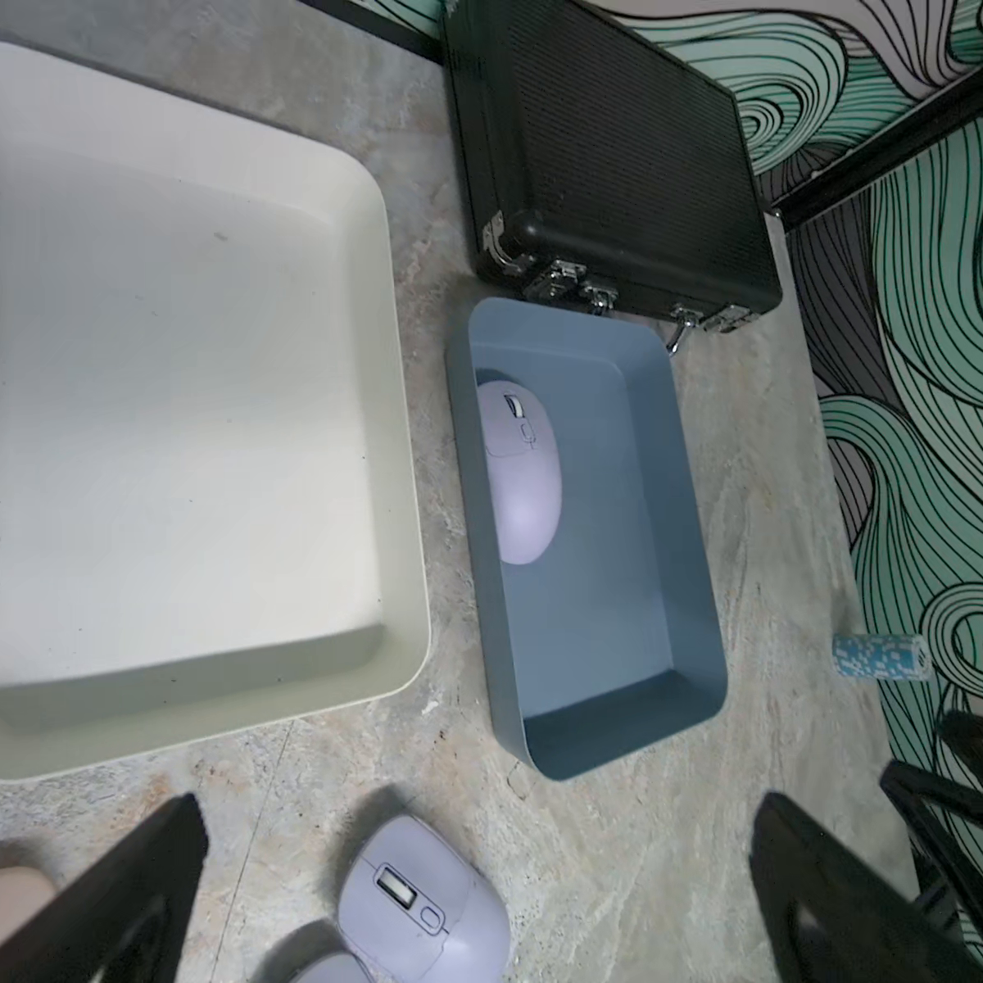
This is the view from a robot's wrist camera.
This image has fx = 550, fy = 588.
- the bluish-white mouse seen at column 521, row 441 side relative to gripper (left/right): right
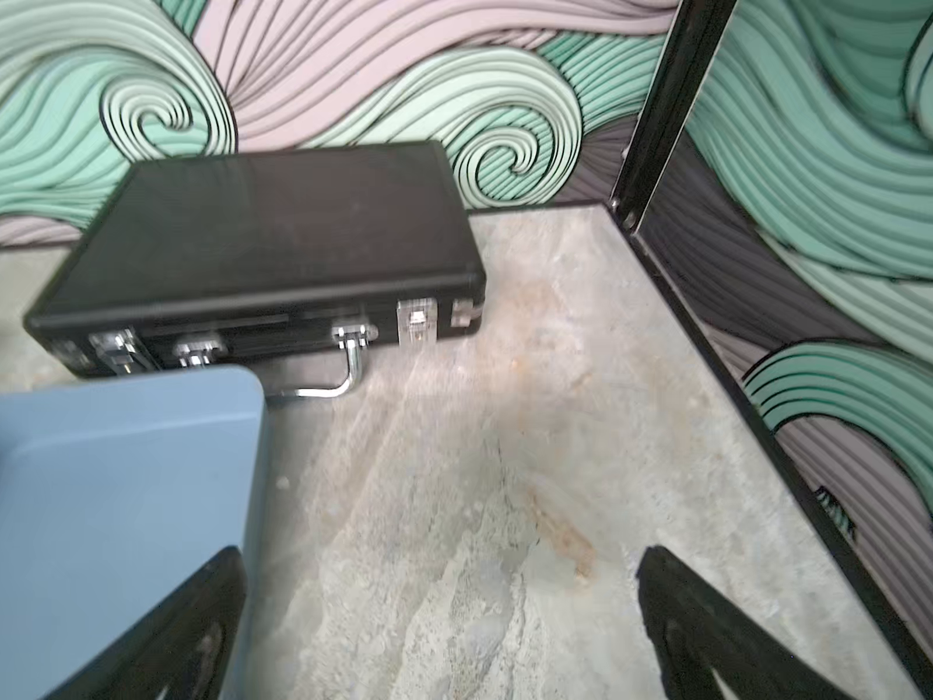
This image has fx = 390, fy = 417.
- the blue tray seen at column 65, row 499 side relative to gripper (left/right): left
